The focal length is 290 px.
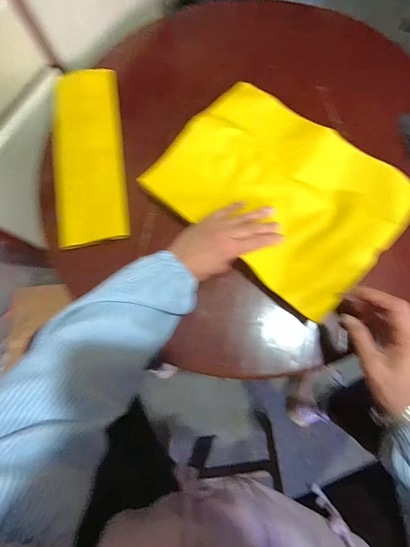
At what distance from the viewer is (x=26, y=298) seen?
3.185ft

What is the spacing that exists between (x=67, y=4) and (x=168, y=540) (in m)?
0.812

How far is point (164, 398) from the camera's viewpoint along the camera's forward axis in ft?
2.968

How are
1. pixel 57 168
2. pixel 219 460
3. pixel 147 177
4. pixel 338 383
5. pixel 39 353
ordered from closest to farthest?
pixel 39 353 → pixel 147 177 → pixel 57 168 → pixel 338 383 → pixel 219 460

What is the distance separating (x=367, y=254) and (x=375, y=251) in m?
0.013

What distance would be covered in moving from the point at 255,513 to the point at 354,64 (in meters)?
0.740

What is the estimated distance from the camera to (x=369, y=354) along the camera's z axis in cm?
34.2

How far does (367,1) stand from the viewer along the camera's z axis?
1.351 meters

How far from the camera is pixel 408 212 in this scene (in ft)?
1.334

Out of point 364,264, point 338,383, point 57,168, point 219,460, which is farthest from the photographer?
point 219,460

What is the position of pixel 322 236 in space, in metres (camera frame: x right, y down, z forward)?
(0.177, -0.056, 0.424)

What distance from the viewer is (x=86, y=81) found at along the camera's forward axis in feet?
1.771

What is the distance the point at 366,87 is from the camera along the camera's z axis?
0.553m

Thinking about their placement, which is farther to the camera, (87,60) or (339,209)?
(87,60)

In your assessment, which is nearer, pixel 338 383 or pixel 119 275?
pixel 119 275

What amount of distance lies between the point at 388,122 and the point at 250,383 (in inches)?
29.61

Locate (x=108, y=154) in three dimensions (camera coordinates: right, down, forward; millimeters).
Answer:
(-173, -214, 509)

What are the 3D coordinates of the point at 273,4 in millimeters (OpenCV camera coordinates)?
(150, -585, 608)

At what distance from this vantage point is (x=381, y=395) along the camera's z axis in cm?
33.2

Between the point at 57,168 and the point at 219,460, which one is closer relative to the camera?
the point at 57,168

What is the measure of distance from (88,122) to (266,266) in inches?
16.66

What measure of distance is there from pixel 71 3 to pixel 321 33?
501mm

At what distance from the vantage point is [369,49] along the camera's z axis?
1.745 ft
